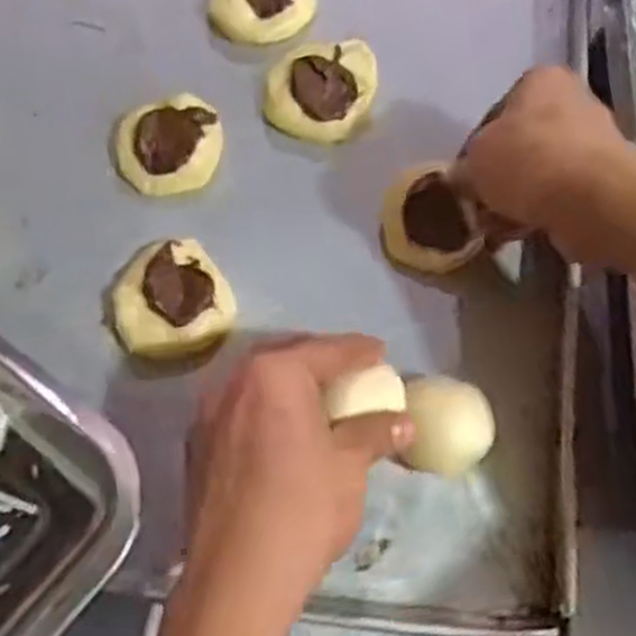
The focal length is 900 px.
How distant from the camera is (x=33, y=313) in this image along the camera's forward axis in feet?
1.461

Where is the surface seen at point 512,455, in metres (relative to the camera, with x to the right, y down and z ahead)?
(0.086, 0.061, 0.398)

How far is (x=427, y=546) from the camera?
0.392 metres

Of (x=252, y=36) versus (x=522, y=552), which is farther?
(x=252, y=36)

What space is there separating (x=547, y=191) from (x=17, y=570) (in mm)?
258

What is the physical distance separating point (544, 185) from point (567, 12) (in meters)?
0.201

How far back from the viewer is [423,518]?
39.6cm

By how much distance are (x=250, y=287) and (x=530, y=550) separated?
0.177 m

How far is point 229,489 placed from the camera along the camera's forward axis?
1.019ft

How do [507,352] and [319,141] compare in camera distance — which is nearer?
[507,352]

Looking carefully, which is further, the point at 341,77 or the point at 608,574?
the point at 341,77

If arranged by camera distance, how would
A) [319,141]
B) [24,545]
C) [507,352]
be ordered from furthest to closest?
[319,141]
[507,352]
[24,545]

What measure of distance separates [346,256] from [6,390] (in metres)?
0.167

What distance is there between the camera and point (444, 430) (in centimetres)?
37.9

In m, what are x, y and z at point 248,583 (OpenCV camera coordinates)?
(-0.023, 0.087, 0.299)

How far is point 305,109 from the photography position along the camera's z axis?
1.479 feet

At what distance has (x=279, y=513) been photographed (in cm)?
30.9

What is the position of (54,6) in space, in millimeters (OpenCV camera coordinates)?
(-148, -176, 502)

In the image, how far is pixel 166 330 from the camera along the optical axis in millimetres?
418

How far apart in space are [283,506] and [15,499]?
138 millimetres

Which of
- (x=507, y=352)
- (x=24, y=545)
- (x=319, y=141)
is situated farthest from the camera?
(x=319, y=141)

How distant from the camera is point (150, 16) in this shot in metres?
0.497

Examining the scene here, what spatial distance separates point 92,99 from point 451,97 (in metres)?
0.193
